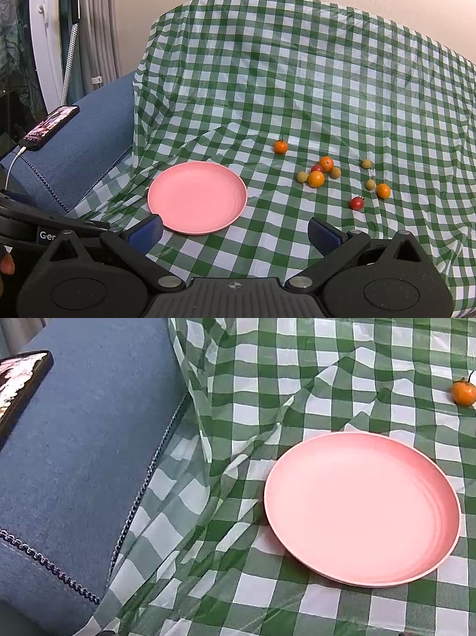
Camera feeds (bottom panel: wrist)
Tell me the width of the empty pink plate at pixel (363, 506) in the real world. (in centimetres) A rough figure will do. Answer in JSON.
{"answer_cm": 20}
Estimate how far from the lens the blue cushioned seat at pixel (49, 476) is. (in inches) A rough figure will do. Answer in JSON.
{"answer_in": 11}
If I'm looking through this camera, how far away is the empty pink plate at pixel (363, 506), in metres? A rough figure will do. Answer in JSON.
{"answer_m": 0.41}
